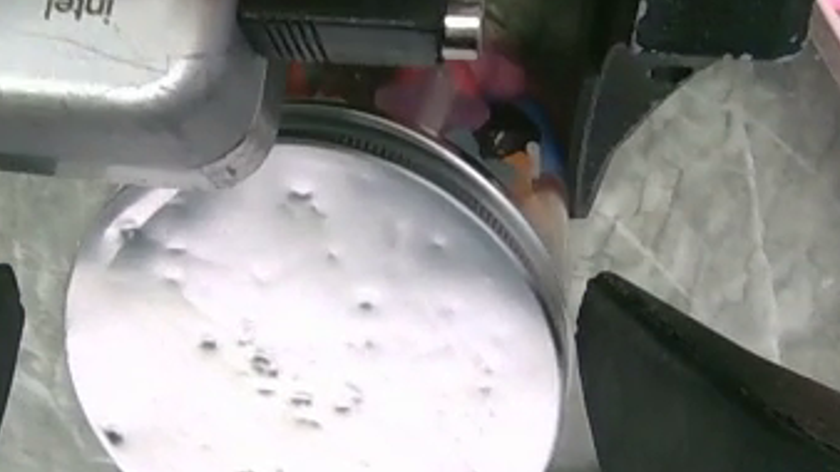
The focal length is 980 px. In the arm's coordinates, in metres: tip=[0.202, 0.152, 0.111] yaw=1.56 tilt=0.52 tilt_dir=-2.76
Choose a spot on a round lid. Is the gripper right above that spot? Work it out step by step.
Round lid: pixel (314, 358)
Where the gripper would land: (293, 289)
Offset right in the image: about 0.004 m
Offset up in the image: about -0.012 m
Image right, in the arm's axes = (cos(yaw), sin(yaw)) = (cos(1.56), sin(1.56)) = (0.011, 1.000)
Image up, in the arm's axes = (-sin(yaw), cos(yaw)) = (-1.000, 0.011)
Move = offset right * image right + offset up * image up = 0.004 * (0.011, 1.000) + (-0.012) * (-1.000, 0.011) = (0.012, 0.004) m
New position = tip + move = (0.202, 0.152) + (0.012, 0.004) = (0.214, 0.156) m
Length of the move = sqrt(0.012^2 + 0.004^2) = 0.013 m
Lined up (within 0.02 m)? 0.013 < 0.02, so yes
